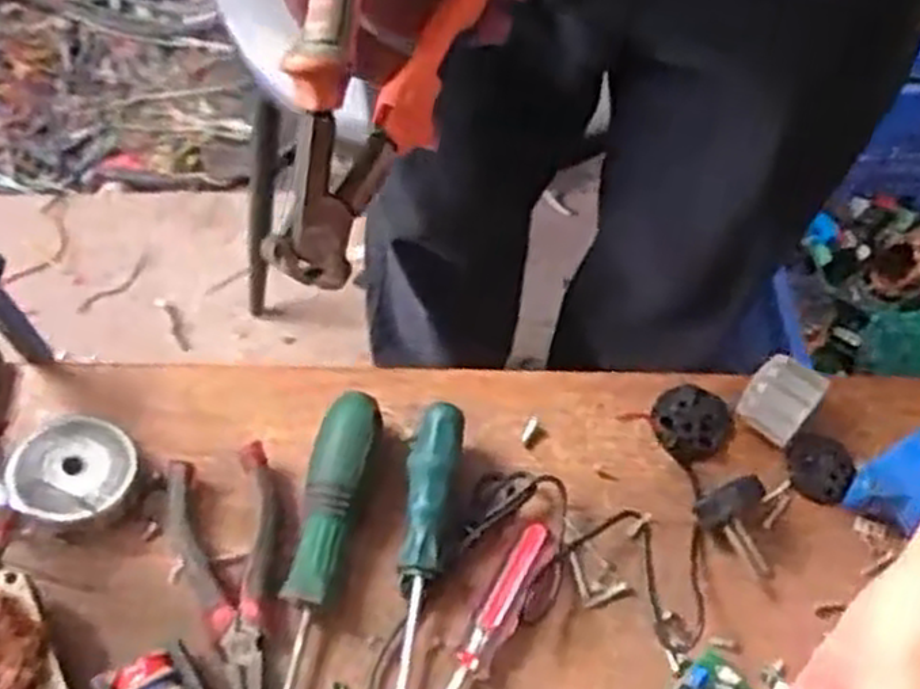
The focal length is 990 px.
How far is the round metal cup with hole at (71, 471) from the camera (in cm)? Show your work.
Opposite edges: (3, 471), (140, 471)
Physical size ≈ 6.8 cm
Apparent size = 140 - 3 = 137 px
Distance = focal length × physical size / apparent size = 990 × 6.8 / 137 = 49.1 cm
